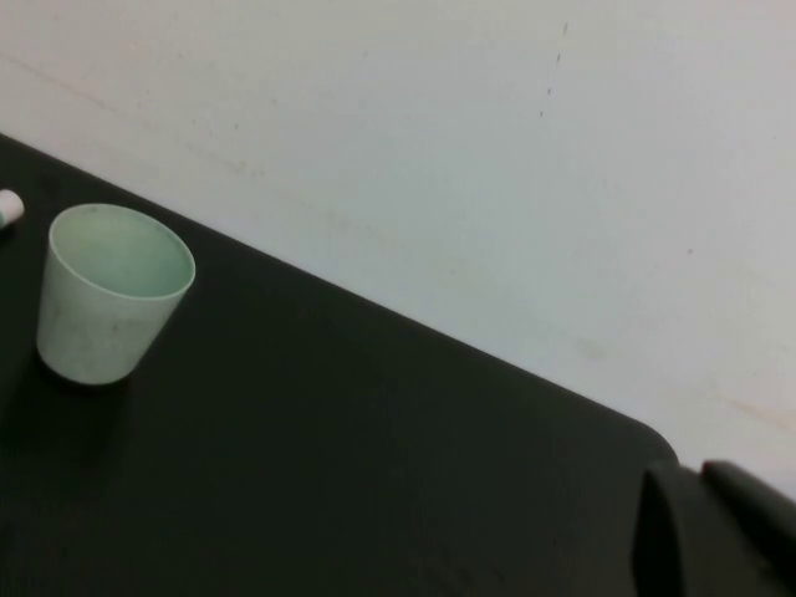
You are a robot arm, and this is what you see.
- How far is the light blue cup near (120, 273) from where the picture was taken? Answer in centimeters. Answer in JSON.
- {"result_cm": 46}
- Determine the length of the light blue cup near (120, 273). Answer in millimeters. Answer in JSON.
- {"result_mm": 105}
